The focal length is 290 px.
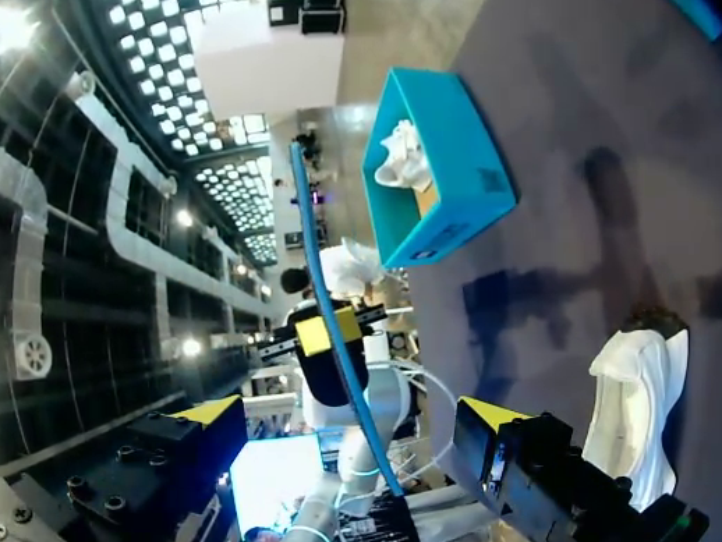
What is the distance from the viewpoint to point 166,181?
589.1 cm

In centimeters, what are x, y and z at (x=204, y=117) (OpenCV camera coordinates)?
(-359.1, -367.8, 548.6)

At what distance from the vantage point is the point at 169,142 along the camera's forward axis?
5.807 metres

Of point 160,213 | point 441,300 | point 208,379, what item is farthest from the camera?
point 208,379

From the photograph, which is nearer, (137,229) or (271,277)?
(137,229)

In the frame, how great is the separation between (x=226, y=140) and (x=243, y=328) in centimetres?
501.4

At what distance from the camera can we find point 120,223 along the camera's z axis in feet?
14.398

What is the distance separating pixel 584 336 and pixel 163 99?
24.401 ft

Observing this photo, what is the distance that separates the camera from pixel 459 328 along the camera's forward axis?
0.656 m

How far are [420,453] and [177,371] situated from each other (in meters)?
5.583

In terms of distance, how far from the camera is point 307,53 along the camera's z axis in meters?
4.073

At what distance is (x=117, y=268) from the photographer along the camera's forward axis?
430.8cm

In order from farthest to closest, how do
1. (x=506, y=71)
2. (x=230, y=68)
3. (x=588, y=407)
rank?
(x=230, y=68) → (x=506, y=71) → (x=588, y=407)

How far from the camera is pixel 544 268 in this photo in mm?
370

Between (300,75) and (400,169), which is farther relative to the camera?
(300,75)

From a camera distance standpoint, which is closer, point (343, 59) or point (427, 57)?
point (427, 57)

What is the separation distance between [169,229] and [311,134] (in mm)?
4167

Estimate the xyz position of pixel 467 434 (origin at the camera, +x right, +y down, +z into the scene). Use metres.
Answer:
(0.042, 0.061, 0.095)

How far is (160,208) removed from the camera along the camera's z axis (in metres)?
5.762

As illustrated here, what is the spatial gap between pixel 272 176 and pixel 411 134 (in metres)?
7.233

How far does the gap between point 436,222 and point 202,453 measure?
436 mm

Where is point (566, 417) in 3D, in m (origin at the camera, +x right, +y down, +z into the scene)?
(0.307, 0.206, 0.314)

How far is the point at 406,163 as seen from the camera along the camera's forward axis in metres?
0.593
